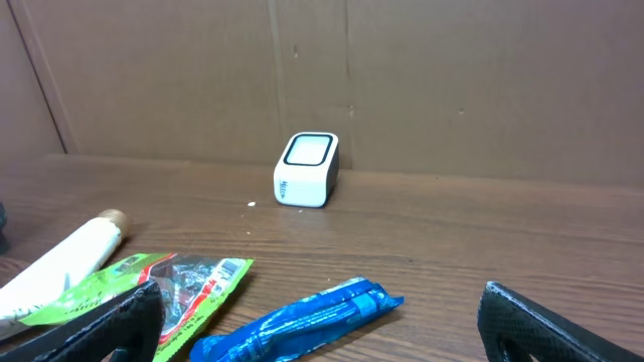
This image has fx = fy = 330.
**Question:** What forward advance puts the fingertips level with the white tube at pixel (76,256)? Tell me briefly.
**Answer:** 9.5 in.

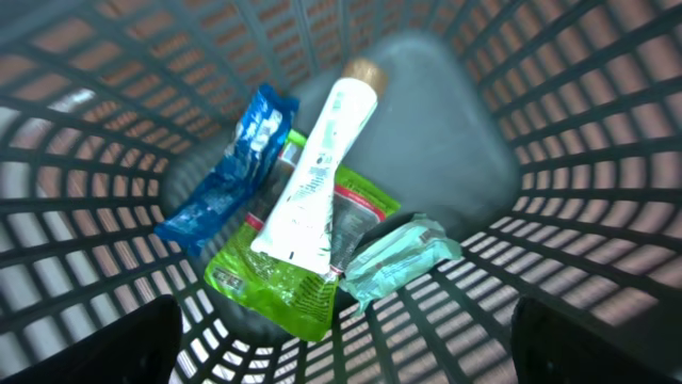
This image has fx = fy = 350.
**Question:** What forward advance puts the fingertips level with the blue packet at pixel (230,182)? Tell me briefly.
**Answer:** 10.1 in.

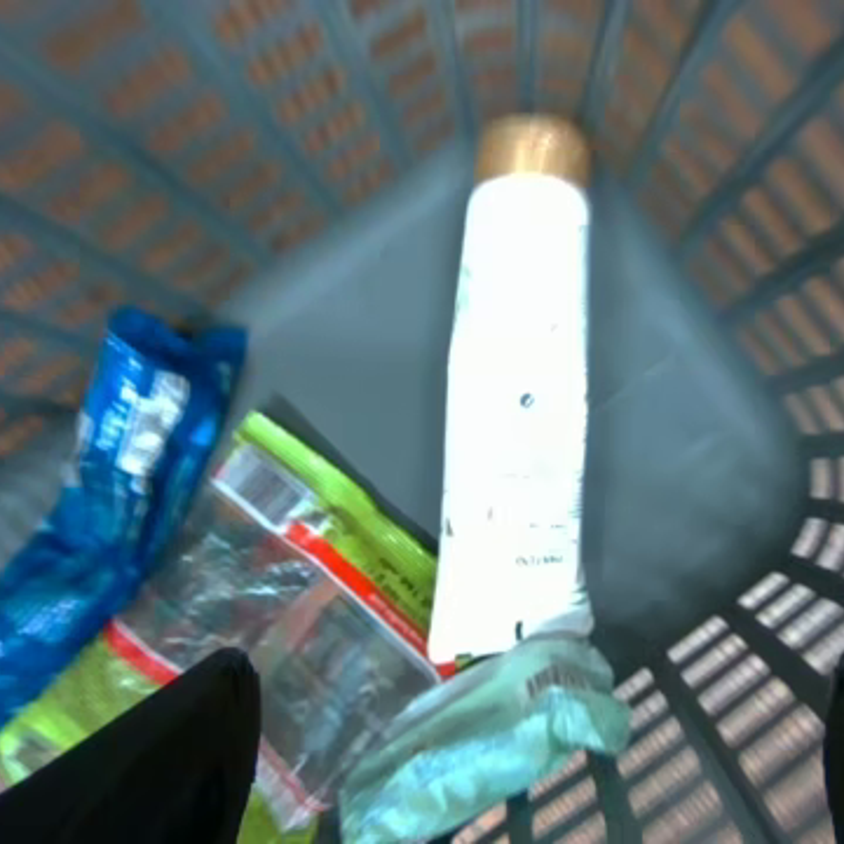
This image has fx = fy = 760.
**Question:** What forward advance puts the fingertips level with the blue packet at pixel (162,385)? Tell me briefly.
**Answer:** 8.1 in.

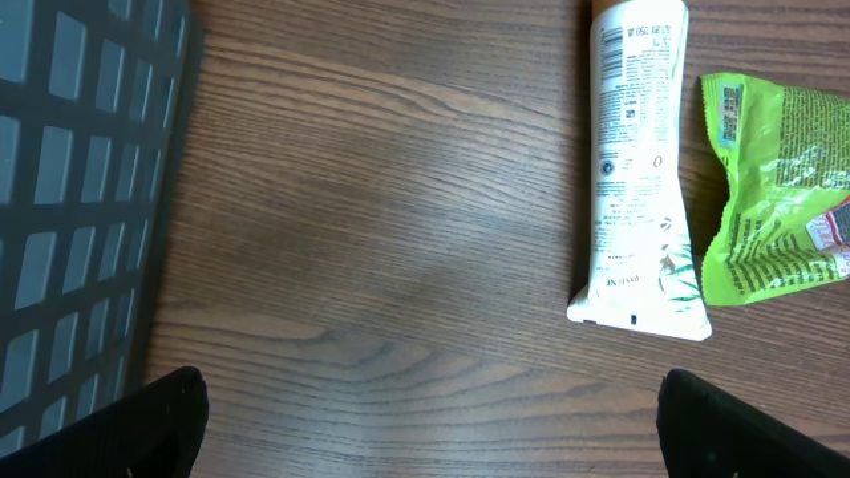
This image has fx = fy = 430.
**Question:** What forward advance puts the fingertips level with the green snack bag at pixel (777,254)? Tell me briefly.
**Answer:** 6.1 in.

